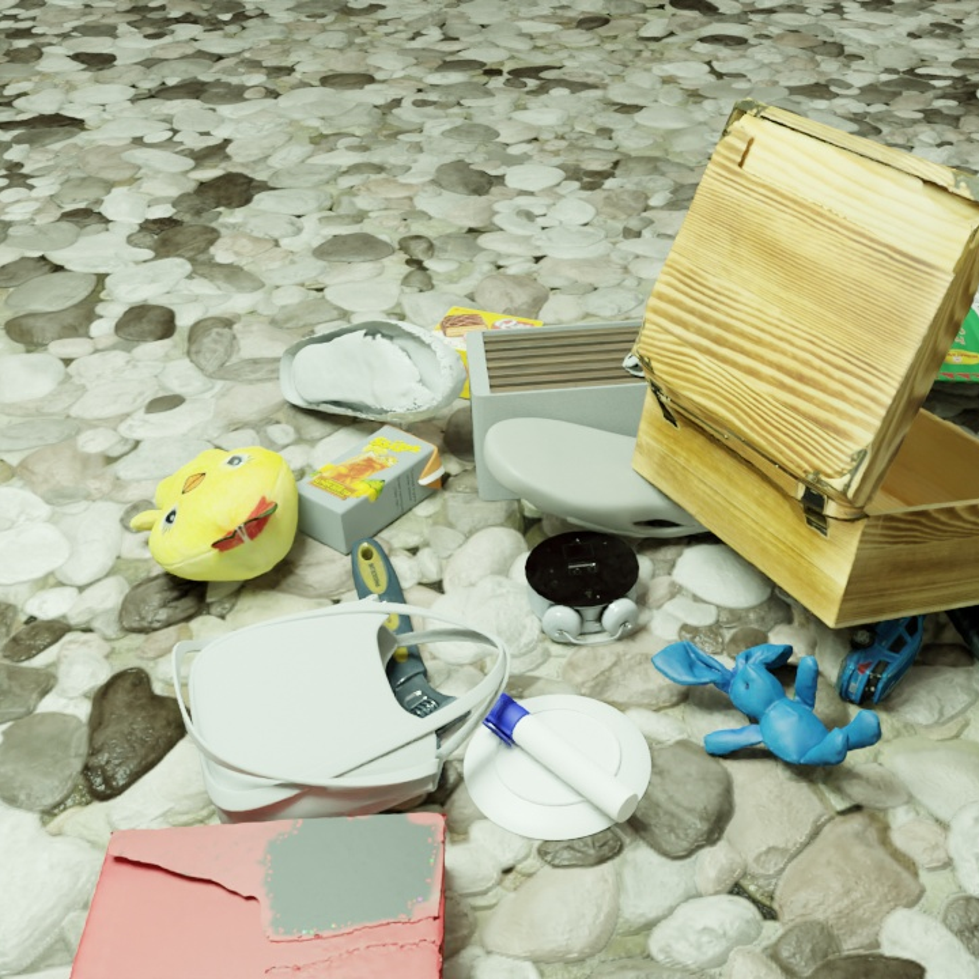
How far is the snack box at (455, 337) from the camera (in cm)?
129.2
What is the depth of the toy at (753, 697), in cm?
91.1
